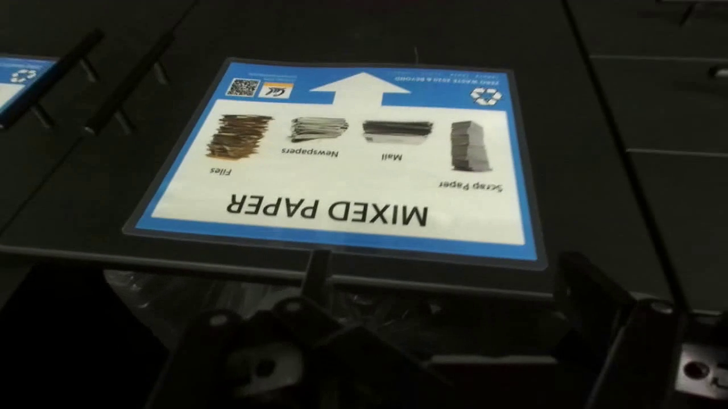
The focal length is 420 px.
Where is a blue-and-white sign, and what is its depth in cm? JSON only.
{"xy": [350, 157], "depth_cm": 34.9}
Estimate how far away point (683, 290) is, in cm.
26.4
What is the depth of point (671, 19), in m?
0.479
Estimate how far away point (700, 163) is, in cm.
33.4
